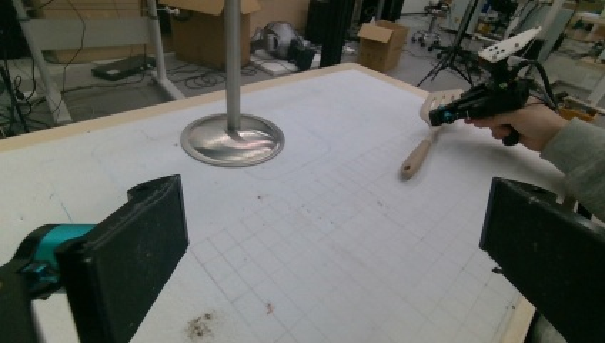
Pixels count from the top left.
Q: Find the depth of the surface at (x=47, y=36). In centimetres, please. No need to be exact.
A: 150 centimetres
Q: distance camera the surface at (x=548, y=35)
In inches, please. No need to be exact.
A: 113 inches
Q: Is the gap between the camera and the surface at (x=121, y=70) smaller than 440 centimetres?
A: yes
